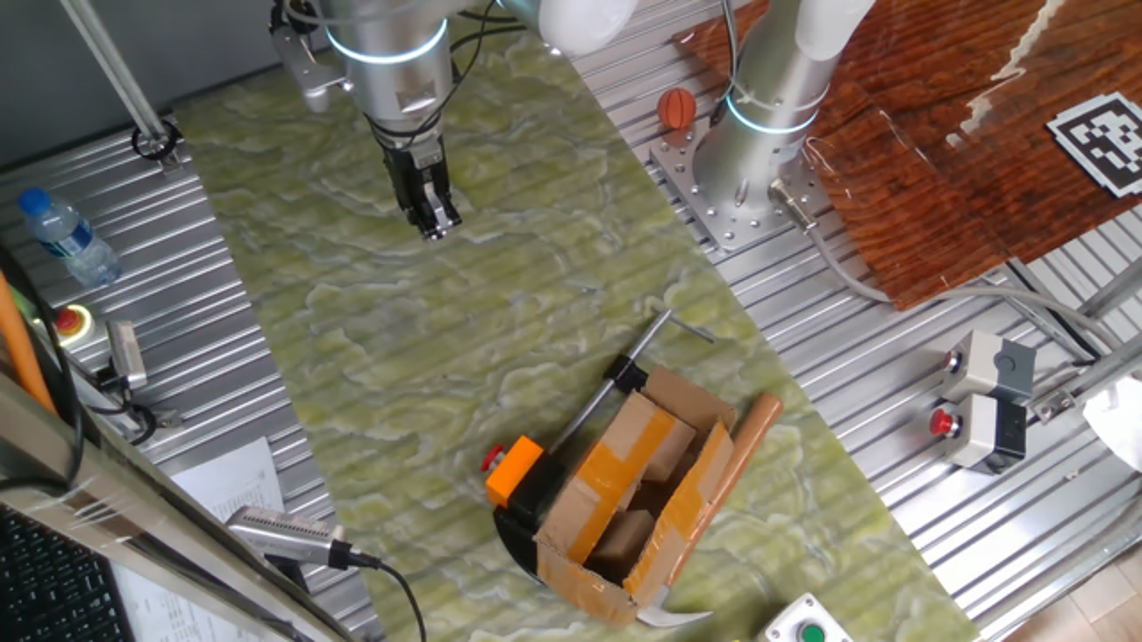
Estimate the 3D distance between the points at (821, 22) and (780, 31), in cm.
6.0
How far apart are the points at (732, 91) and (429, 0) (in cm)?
53.9
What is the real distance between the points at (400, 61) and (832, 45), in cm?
52.9
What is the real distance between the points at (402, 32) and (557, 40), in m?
0.13
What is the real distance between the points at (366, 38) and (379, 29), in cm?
1.5
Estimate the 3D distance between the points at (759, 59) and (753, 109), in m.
0.07
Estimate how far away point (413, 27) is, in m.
0.66
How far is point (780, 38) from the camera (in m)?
0.96
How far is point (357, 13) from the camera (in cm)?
63.5
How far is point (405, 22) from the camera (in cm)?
65.1
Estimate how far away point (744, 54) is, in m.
1.02
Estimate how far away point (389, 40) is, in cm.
65.9
